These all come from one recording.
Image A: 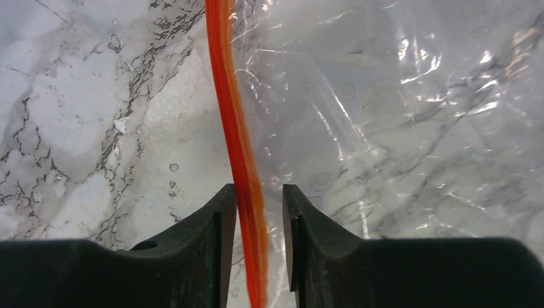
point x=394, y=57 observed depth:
5.7 inches
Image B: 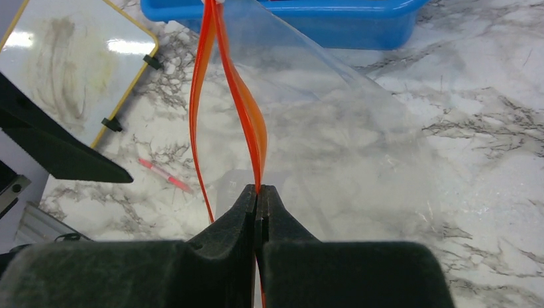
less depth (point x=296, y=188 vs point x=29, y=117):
Point x=29, y=117
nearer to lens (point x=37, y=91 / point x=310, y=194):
Point x=310, y=194
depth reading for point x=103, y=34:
20.2 inches
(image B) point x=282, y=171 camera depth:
15.9 inches
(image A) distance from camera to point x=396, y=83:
5.9 inches
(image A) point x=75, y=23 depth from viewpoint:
5.5 inches
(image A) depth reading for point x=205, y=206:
4.4 inches
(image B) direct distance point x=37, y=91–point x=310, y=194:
21.0 inches
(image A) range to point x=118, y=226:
7.4 inches
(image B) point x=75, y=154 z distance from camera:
7.4 inches
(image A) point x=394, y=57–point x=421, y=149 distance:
2.2 inches
